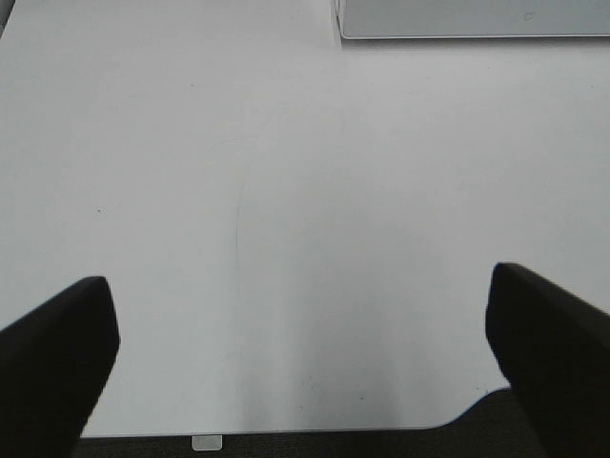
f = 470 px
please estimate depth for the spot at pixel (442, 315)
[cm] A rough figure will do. Approximately 34 centimetres.
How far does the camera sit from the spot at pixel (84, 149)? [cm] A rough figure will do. Approximately 41 centimetres.
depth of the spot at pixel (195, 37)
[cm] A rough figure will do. Approximately 48 centimetres.
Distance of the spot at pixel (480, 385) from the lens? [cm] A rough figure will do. Approximately 32 centimetres.
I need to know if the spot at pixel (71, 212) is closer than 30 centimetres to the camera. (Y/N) N.
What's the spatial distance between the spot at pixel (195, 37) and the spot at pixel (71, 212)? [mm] Approximately 215 millimetres.
